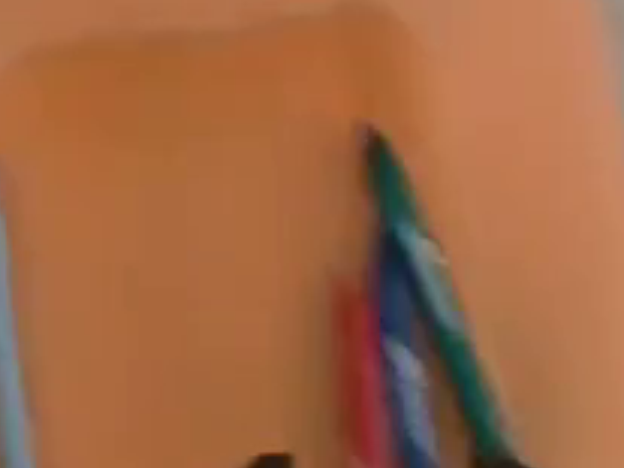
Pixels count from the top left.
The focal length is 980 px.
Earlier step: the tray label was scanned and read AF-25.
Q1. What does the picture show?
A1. It shows a few slim, colourful objects that look like pens or markers lying together on something orange.

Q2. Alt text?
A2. Blurry close-up of green, blue and red pen-like objects on an orange surface.

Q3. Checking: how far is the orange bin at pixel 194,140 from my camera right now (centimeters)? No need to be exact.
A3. 22 centimeters

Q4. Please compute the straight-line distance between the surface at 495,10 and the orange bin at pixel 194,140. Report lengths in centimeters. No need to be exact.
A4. 8 centimeters

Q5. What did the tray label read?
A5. The tray label read AF-25.

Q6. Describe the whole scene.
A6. The view is blurry and filled mostly by an orange surface that looks like a shallow tray or container. Slim green, blue and red objects resembling pens lie close together toward the lower right. A pale bluish strip shows at the left edge, and small dark shapes, probably gripper tips, appear at the bottom.

